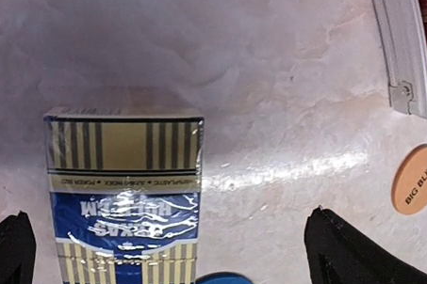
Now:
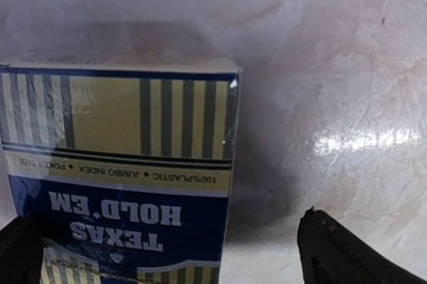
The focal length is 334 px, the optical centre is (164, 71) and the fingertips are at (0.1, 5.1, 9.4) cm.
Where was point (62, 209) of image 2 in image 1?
[89, 213]
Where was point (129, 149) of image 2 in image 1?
[138, 167]
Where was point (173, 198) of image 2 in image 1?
[166, 196]
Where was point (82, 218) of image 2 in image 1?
[104, 219]
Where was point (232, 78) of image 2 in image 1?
[200, 120]
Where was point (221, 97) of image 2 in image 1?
[193, 131]
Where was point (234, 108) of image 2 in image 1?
[201, 138]
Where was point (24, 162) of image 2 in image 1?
[65, 181]
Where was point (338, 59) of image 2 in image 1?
[263, 104]
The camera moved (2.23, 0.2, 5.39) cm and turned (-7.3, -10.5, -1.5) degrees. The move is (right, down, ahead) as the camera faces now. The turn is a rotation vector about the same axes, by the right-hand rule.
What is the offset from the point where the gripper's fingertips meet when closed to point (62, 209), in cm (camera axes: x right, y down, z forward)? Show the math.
Match in image 1: (89, 213)
Lens distortion: noticeable, but triangulation still works here
Without the rotation = (89, 213) rotated by (7.3, 10.5, 1.5) degrees = (150, 161)
Shift in x = 150 - 62 = 88 px
Pixels from centre = 150 - 164 = -14 px
Depth = (focal length × move right - pixels from centre × move ahead) / shift = (334 × 2.23 - (-14) × 5.39) / 88 = (744.82 - (-75.46)) / 88 = 820.28 / 88 = 9.3 cm
Right of the camera ≈ -3.1 cm
Down from the camera ≈ 4.3 cm
Offset = (right, down, depth) - fingertips = (-3.1, 4.3, 9.3) - (0.1, 5.1, 9.4) = (-3.2, -0.8, -0.1) cm
Is that point where the fingertips would close? maybe
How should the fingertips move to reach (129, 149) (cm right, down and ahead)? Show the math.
Match in image 1: (138, 167)
Lens distortion: small
Without the rotation = (138, 167) rotated by (7.3, 10.5, 1.5) degrees = (197, 122)
Shift in x = 197 - 129 = 68 px
Pixels from centre = 197 - 164 = 33 px
Depth = (focal length × move right - pixels from centre × move ahead) / shift = (334 × 2.23 - 33 × 5.39) / 68 = (744.82 - 177.87) / 68 = 566.95 / 68 = 8.3 cm
Right of the camera = (x - centre x) × depth / focal length = (129 - 164) × 8.3 / 334 = -0.9 cm
Down from the camera = (y - centre y) × depth / focal length = (149 - 71) × 8.3 / 334 = 1.9 cm
Offset = (right, down, depth) - fingertips = (-0.9, 1.9, 8.3) - (0.1, 5.1, 9.4) = (-1.0, -3.2, -1.1) cm
Is that point where the fingertips would close? no
